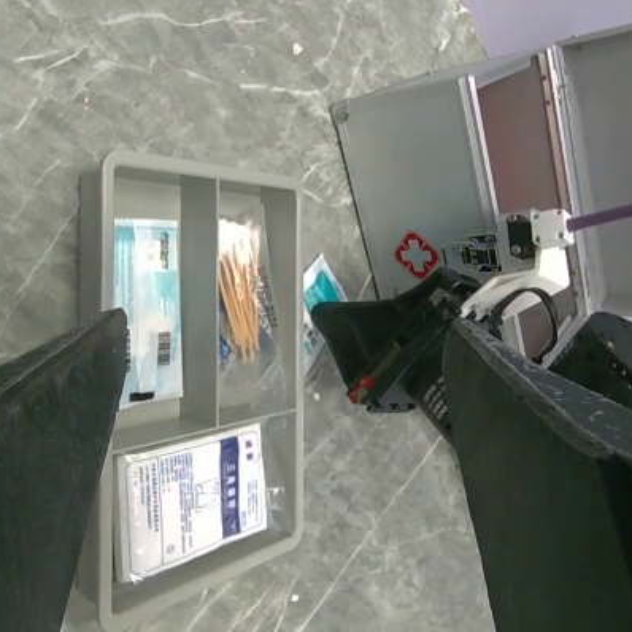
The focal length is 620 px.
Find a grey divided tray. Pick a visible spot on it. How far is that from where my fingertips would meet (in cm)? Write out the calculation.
Where the fingertips would meet: at (284, 329), depth ≈ 14.9 cm
Grey divided tray: at (140, 186), depth ≈ 35.2 cm
Forward = object depth − fingertip depth = 35.2 − 14.9 = 20.3 cm
Right of the fingertips ≈ -9.0 cm
Down from the fingertips ≈ -5.6 cm
Total distance = √(forward² + right² + down²) = √(20.3² + (-9.0)² + (-5.6)²) = 22.9 cm
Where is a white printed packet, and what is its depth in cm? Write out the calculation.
Pixel: (192, 496)
Edges: (175, 445), (200, 554)
Size in the image = √((200 − 175)² + (554 − 445)²) = 112 px
Real size ≈ 6.4 cm
Distance from the camera = focal length × real size ÷ size in the image = 620 × 6.4 ÷ 112 = 35.4 cm
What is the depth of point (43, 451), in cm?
10.3
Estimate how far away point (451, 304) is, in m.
0.358
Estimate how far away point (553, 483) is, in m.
0.082
